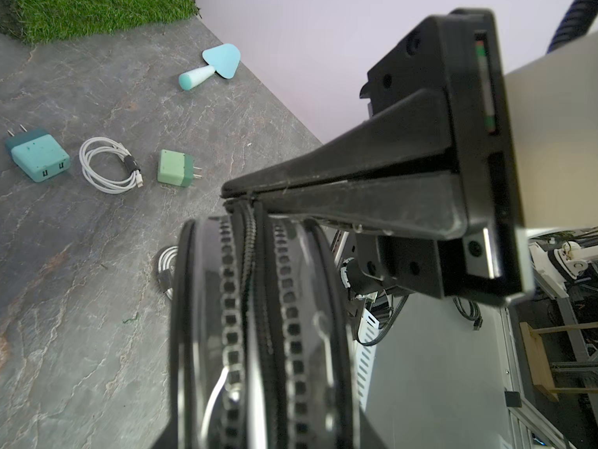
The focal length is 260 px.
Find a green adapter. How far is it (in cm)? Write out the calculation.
Pixel: (175, 172)
Opposite edges: (158, 165), (194, 171)
Span in the image = sqrt((194 - 158)^2 + (171 - 165)^2) = 36 px
True span ≈ 5.0 cm
Depth = focal length * true span / span in the image = 260 * 5.0 / 36 = 36.1 cm
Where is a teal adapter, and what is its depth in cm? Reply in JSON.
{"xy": [38, 158], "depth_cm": 28.9}
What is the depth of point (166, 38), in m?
0.520
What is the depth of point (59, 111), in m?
0.349
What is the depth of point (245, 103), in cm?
56.5
